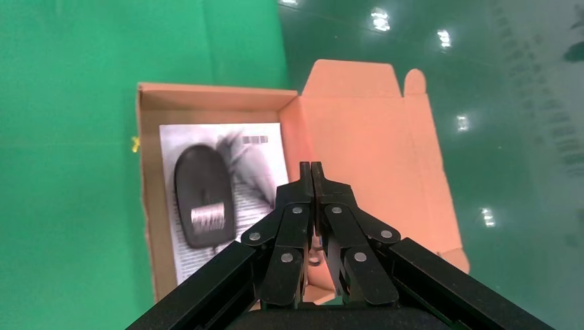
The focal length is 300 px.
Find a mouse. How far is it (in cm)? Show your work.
Position in the image: (203, 192)
Endpoints: (198, 144), (210, 246)
Size in the image = √((210 - 198)² + (246 - 144)²) = 103 px
Actual size ≈ 11.1 cm
Depth = focal length × actual size / size in the image = 300 × 11.1 / 103 = 32.3 cm
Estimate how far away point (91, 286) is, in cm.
27.9
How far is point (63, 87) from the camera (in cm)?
30.1
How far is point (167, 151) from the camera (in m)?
0.326
